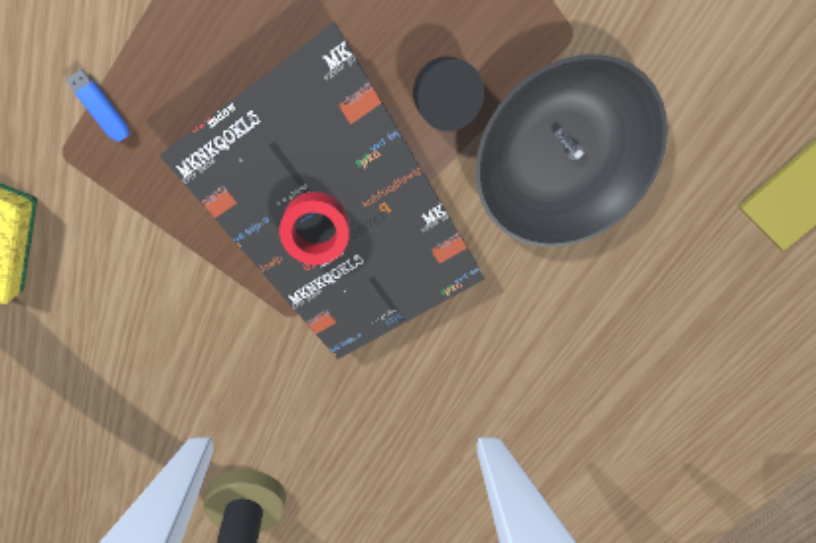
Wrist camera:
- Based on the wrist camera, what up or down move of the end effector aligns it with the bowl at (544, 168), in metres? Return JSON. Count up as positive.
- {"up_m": 0.010}
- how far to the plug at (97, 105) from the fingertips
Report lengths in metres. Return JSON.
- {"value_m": 0.311}
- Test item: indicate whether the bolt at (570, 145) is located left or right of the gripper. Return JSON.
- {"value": "right"}
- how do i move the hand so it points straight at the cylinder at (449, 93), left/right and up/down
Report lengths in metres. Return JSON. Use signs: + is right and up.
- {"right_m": 0.060, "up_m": 0.066}
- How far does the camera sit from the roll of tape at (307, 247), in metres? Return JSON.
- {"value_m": 0.347}
